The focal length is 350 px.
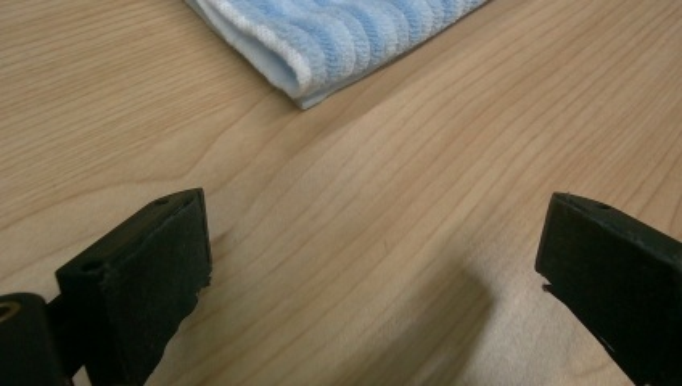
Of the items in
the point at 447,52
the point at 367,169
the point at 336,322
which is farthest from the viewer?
the point at 447,52

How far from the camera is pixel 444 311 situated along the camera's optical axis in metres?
0.107

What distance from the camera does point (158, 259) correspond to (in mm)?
67

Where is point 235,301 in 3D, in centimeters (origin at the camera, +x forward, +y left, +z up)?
(10.0, 3.0, -3.1)

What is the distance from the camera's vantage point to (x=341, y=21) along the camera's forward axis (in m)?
0.129

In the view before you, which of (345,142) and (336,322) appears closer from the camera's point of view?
(336,322)

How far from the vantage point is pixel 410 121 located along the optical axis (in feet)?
0.439

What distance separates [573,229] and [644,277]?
1.7cm

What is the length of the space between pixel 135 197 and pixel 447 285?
0.335 feet

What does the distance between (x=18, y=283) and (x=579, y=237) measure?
5.63 inches

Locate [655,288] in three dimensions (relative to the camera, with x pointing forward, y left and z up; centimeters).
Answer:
(6.1, -5.6, -1.7)

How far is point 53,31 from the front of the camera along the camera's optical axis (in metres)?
0.126

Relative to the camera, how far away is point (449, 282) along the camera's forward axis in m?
0.110

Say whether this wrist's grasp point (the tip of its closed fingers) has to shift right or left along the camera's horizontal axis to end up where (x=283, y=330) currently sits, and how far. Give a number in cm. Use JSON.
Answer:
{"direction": "left", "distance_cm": 2.6}

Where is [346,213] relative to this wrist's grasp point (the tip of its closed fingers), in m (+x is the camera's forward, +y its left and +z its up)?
(0.002, 0.008, 0.001)

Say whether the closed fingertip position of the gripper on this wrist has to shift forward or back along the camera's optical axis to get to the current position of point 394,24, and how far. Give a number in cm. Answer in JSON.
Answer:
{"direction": "forward", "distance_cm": 2.2}

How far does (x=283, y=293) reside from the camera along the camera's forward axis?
103mm

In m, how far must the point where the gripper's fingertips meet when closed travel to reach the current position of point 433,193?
0.026

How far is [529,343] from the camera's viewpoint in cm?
10.6

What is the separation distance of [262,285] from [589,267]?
83mm

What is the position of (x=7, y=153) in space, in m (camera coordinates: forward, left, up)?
(0.109, 0.105, 0.013)

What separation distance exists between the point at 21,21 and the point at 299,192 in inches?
4.70

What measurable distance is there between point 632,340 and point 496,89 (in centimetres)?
10.6

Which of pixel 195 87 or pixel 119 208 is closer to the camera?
pixel 119 208

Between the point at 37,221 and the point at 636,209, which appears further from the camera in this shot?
the point at 636,209

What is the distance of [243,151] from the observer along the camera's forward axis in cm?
12.0

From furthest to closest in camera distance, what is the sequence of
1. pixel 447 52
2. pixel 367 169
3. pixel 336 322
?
pixel 447 52, pixel 367 169, pixel 336 322
